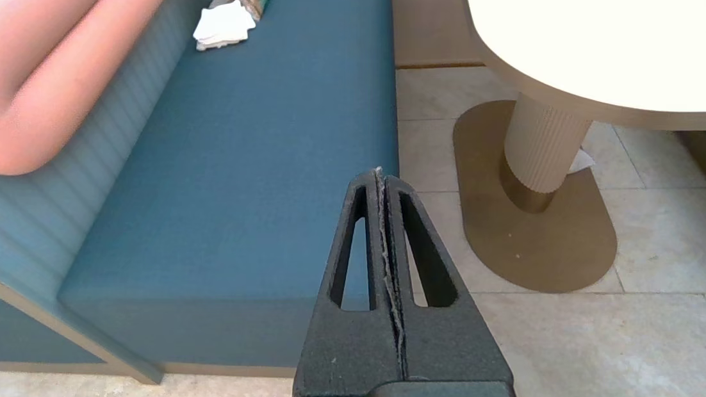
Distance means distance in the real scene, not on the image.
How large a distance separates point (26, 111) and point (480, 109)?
1228 millimetres

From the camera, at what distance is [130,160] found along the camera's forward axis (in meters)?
0.728

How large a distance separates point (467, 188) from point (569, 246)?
0.295 metres

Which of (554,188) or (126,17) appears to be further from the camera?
(554,188)

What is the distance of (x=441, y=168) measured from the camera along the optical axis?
124.0cm

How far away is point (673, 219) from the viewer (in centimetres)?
108.5

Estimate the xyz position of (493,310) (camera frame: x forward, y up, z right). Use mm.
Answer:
(959, -256, 320)

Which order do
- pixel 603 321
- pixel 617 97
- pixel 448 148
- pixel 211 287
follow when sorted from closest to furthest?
1. pixel 617 97
2. pixel 211 287
3. pixel 603 321
4. pixel 448 148

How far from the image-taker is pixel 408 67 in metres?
1.589

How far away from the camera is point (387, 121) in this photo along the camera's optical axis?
0.739 metres

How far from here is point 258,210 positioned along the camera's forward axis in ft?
2.062

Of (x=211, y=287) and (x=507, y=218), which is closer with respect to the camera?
(x=211, y=287)

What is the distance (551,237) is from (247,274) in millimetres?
822

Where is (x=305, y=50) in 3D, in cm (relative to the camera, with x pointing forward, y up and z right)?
(90.3, 32.3, -10.5)

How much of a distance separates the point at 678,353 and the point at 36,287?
1177 mm

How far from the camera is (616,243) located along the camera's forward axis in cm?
104.9

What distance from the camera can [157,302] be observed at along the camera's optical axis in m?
0.563

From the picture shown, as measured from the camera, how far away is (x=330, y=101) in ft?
2.569

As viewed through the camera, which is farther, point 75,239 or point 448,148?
point 448,148

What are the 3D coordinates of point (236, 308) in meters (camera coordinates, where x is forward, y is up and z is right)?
(0.569, -0.154, -0.163)

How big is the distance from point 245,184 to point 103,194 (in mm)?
241

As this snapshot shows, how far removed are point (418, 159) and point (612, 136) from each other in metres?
0.597

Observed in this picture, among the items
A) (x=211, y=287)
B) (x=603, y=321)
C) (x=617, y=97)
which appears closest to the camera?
(x=617, y=97)
